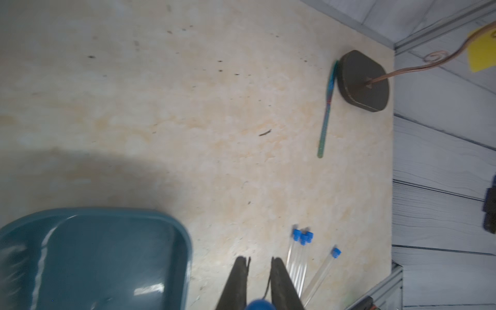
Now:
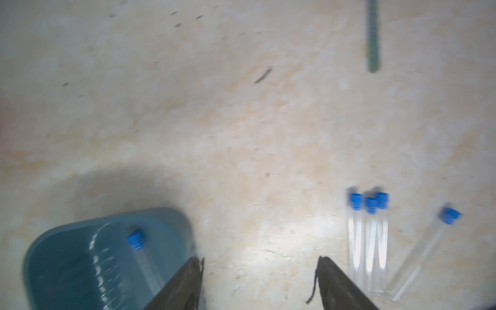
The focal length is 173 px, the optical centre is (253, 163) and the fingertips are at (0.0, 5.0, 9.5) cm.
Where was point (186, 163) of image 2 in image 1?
[190, 175]
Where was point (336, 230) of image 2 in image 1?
[281, 254]
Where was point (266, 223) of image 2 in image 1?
[238, 242]
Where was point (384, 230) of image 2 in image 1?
[305, 257]
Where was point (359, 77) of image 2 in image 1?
[312, 157]
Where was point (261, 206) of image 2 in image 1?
[237, 226]
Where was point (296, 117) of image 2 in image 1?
[276, 168]
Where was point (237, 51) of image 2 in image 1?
[253, 109]
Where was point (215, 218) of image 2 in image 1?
[199, 230]
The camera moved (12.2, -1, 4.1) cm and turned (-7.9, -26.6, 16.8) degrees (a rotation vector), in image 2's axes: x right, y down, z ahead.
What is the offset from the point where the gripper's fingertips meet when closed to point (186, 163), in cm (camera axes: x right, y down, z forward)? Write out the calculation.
Same point in image 1: (190, 175)
Lens distortion: small
Without the rotation = (190, 175) rotated by (7.9, 26.6, -16.8) degrees = (274, 156)
Shift in x = 274 − 186 = 88 px
Pixels from centre = 274 − 253 = 21 px
Depth = (focal length × move right − pixels from centre × move ahead) / shift = (173 × 12.2 − 21 × 4.1) / 88 = (2110.6 − 86.1) / 88 = 2024.5 / 88 = 23.0 cm
Right of the camera = (x − centre x) × depth / focal length = (186 − 253) × 23.0 / 173 = -8.9 cm
Down from the camera = (y − centre y) × depth / focal length = (163 − 163) × 23.0 / 173 = 0.0 cm
From the fingertips = (right, down, depth) − fingertips = (-8.9, 0.0, 23.0) − (0.0, 5.0, 9.5) = (-8.9, -5.0, 13.5) cm
Is that point where the fingertips would close? no
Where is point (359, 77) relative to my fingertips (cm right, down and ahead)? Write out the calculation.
Same point in image 1: (312, 157)
Lens distortion: small
Without the rotation = (312, 157) rotated by (7.9, 26.6, -16.8) degrees = (420, 88)
Shift in x = 420 − 359 = 61 px
Pixels from centre = 420 − 253 = 167 px
Depth = (focal length × move right − pixels from centre × move ahead) / shift = (173 × 12.2 − 167 × 4.1) / 61 = (2110.6 − 684.7) / 61 = 1425.9 / 61 = 23.4 cm
Right of the camera ≈ 14.3 cm
Down from the camera ≈ -10.9 cm
From the fingertips = (right, down, depth) − fingertips = (14.3, -10.9, 23.4) − (0.0, 5.0, 9.5) = (14.3, -15.9, 13.9) cm
Is that point where the fingertips would close? no
